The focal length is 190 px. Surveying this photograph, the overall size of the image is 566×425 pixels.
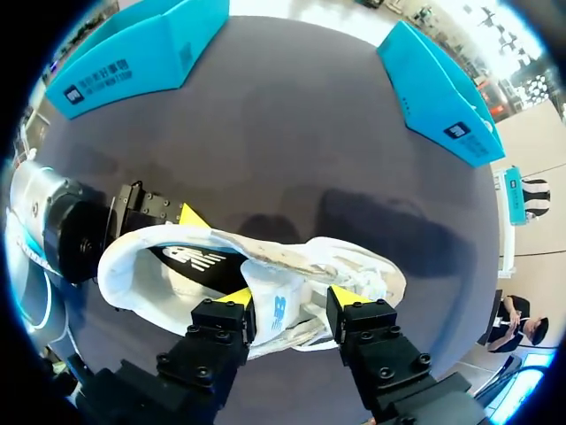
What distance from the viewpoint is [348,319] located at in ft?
0.237

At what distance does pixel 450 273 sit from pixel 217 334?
1.406 feet

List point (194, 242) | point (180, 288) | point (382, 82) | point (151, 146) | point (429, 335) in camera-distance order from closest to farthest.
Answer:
point (194, 242), point (180, 288), point (151, 146), point (429, 335), point (382, 82)

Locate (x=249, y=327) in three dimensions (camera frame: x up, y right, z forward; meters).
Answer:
(-0.058, -0.024, 0.084)

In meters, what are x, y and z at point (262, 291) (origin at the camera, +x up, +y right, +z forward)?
(-0.043, -0.019, 0.101)

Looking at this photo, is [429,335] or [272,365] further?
[429,335]

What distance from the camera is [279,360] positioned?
188 mm

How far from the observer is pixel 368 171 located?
0.817 ft

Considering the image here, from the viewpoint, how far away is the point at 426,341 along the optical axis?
250mm

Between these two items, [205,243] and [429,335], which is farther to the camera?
[429,335]

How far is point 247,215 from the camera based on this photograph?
203 mm

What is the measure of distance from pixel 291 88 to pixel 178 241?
26.1cm

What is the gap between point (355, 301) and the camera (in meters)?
0.088

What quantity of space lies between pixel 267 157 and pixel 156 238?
0.157 metres

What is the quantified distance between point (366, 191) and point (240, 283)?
19.7 centimetres

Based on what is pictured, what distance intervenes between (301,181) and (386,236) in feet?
0.471

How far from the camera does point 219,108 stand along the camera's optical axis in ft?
0.685

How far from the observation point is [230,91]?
21.5 centimetres

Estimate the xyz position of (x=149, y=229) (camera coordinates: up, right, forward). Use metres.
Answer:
(-0.008, -0.099, 0.098)

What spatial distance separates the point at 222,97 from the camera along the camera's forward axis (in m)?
0.211

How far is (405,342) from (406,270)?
0.234 metres

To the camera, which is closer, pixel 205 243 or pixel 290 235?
pixel 205 243

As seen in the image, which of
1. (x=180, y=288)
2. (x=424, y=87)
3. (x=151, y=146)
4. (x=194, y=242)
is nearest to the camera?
(x=194, y=242)
